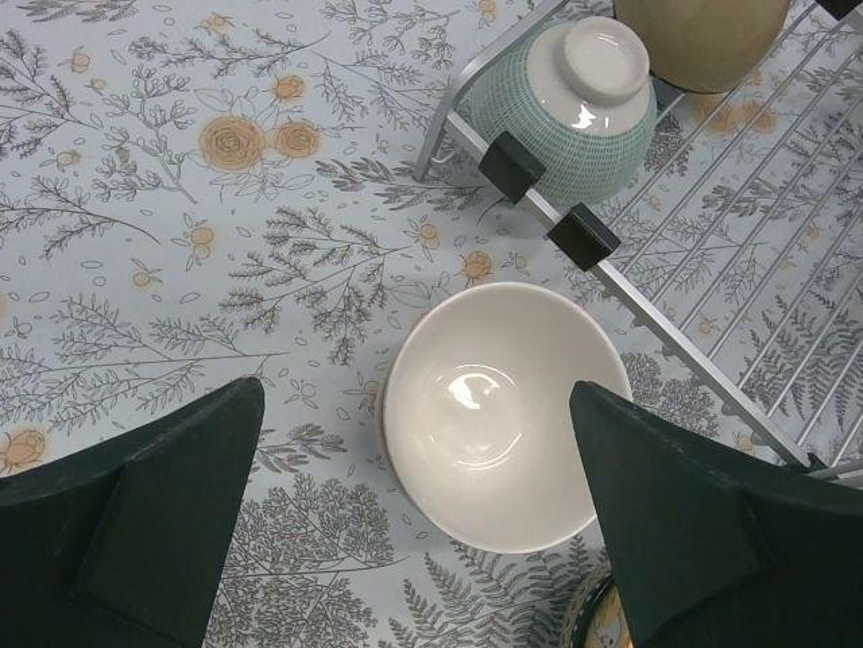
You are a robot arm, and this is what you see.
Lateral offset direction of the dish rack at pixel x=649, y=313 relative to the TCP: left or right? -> Hmm, right.
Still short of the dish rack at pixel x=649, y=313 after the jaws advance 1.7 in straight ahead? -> yep
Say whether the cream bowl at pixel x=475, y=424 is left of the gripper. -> nope
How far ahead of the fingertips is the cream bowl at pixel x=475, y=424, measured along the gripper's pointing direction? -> I'd say 6.0 cm.
